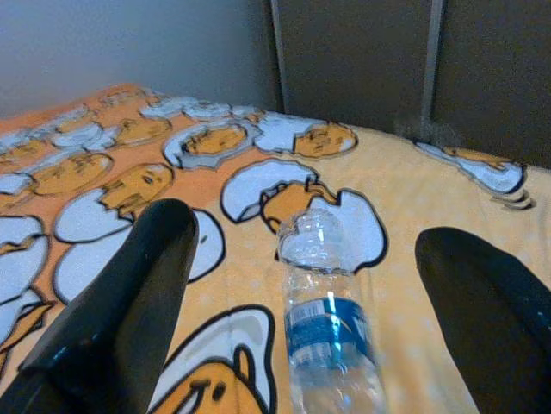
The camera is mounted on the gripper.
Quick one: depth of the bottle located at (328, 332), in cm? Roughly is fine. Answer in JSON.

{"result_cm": 23}

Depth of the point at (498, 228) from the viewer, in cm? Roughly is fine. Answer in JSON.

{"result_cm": 34}

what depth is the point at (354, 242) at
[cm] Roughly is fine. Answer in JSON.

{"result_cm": 35}

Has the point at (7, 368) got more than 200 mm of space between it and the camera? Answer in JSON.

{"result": true}

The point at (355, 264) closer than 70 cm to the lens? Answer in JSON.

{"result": true}

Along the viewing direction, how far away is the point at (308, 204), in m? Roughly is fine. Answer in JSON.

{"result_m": 0.41}

